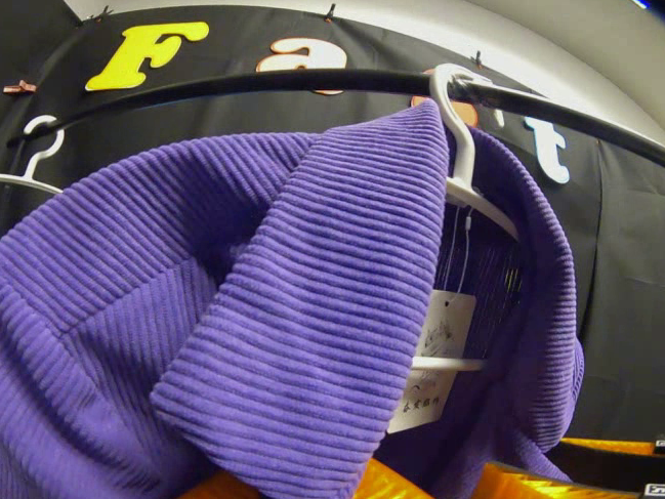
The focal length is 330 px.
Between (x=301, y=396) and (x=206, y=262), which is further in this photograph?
(x=206, y=262)

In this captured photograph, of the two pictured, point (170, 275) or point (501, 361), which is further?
point (501, 361)

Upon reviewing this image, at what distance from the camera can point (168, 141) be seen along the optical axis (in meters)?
0.619

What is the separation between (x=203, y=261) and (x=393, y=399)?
72 mm

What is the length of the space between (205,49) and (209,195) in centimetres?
89.2

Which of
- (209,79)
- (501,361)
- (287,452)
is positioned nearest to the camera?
(287,452)

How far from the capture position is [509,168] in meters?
0.135

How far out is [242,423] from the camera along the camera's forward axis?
5.5cm

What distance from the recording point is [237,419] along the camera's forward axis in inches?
2.19

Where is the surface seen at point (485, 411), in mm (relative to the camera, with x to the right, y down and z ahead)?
(78, 87, 131)

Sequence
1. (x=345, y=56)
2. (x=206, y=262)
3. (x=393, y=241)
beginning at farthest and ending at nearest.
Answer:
1. (x=345, y=56)
2. (x=206, y=262)
3. (x=393, y=241)

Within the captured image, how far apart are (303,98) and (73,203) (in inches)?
28.57

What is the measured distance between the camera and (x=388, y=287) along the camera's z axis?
74mm

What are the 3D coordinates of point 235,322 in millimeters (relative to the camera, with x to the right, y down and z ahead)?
(-21, 17, 66)

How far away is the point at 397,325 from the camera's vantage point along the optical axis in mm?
71

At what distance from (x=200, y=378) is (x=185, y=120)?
0.746 meters

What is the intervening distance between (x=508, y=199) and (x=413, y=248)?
9.9cm

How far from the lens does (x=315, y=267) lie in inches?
2.98

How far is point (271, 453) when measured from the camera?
0.055 m

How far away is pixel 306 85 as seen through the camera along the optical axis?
0.175 meters

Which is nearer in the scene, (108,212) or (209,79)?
(108,212)

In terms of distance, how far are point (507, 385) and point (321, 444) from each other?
4.49 inches

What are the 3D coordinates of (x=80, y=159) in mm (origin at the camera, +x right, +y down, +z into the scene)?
(-575, -266, 574)
